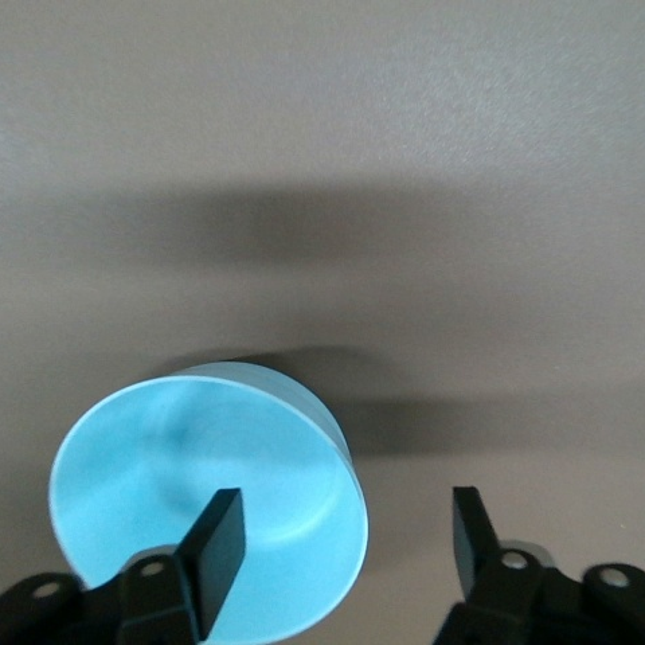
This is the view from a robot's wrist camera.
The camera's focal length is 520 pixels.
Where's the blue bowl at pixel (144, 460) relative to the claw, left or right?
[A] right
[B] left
B

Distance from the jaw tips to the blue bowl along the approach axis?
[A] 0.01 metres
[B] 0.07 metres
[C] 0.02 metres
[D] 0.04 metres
B

